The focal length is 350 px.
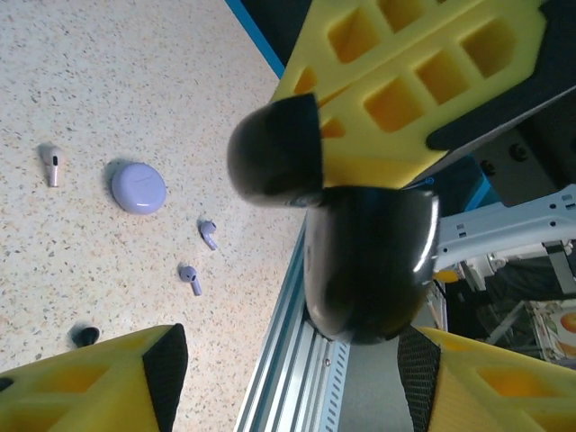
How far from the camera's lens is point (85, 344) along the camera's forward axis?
0.250m

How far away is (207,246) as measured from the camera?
37.9 centimetres

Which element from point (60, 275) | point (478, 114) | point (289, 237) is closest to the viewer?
point (478, 114)

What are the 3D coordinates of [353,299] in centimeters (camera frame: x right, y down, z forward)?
(1.1, 1.5, 6.1)

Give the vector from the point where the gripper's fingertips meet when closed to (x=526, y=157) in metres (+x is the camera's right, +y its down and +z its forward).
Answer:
(0.077, -0.053, 0.021)

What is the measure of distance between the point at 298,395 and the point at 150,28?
0.471 m

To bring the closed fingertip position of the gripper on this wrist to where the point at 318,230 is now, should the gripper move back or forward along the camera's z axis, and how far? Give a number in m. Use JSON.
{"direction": "back", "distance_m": 0.025}

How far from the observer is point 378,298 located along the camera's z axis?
0.060m

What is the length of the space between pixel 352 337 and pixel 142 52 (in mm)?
421

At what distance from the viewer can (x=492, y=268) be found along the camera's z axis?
1.345 metres

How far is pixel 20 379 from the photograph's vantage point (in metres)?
0.066

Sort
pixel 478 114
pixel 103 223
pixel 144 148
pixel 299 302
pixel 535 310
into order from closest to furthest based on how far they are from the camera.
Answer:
1. pixel 478 114
2. pixel 103 223
3. pixel 144 148
4. pixel 299 302
5. pixel 535 310

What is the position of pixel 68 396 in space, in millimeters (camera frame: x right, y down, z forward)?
(-40, 33, 64)

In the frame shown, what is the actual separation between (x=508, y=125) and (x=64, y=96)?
34.4 cm

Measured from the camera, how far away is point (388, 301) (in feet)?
0.198

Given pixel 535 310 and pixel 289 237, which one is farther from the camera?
pixel 535 310

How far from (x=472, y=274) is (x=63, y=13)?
145.7 centimetres

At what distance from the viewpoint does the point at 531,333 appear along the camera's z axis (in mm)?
3147

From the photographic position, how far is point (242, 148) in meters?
0.063

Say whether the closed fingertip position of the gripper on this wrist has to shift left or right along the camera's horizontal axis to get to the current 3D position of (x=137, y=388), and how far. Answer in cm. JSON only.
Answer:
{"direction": "left", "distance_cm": 3.0}

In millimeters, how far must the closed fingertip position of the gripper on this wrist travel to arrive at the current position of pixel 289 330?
366

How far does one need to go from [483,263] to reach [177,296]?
1.317 metres

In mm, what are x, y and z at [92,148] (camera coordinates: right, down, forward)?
(-174, -59, 309)

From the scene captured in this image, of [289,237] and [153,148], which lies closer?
[153,148]

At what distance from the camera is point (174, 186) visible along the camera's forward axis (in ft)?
1.208

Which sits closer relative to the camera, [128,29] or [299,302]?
[128,29]
